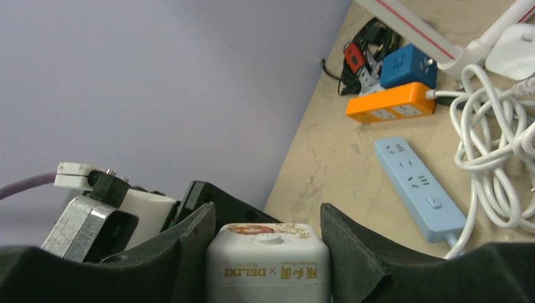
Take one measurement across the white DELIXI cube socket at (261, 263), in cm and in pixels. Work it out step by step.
Physical span ~ 4.9 cm
Endpoints: (206, 263), (329, 263)
Apparent span = 329 - 206 = 123 px
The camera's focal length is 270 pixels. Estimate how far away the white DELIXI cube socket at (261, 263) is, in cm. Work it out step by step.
Depth = focal length * physical span / apparent span = 270 * 4.9 / 123 = 10.8 cm
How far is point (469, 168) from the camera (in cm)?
28.7
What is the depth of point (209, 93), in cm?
73.0
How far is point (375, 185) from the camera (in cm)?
45.3
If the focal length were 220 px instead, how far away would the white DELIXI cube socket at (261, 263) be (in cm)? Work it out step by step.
Depth = focal length * physical span / apparent span = 220 * 4.9 / 123 = 8.8 cm
